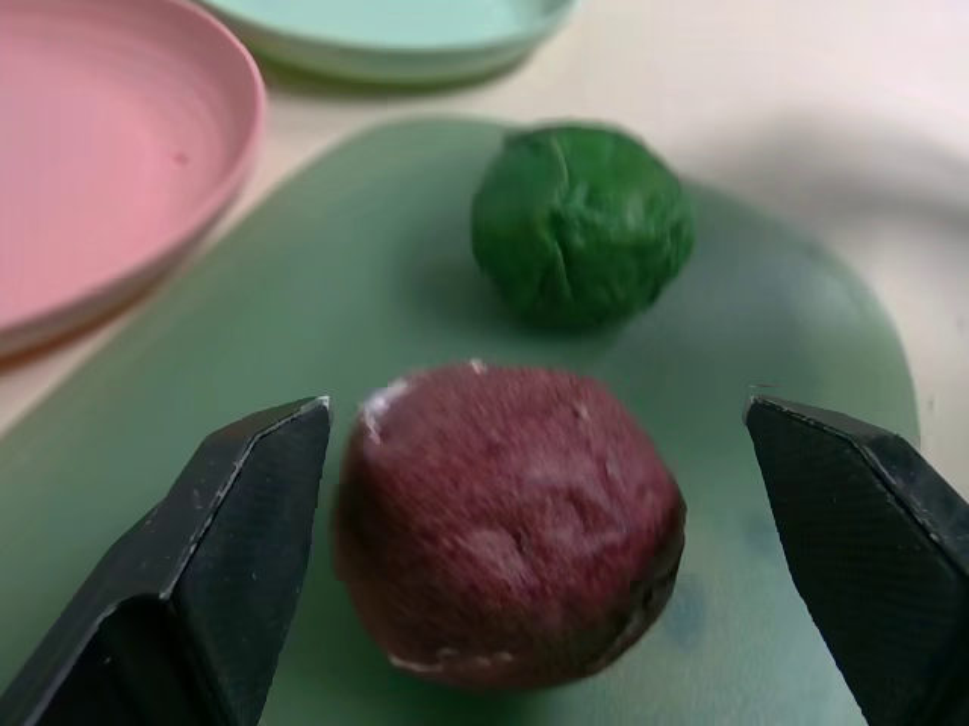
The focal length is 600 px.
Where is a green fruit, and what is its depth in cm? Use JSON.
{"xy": [580, 218], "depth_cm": 14.1}
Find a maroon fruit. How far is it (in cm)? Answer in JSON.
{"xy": [509, 518], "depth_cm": 8.3}
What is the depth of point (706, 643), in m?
0.13
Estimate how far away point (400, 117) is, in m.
0.23
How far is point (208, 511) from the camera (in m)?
0.06
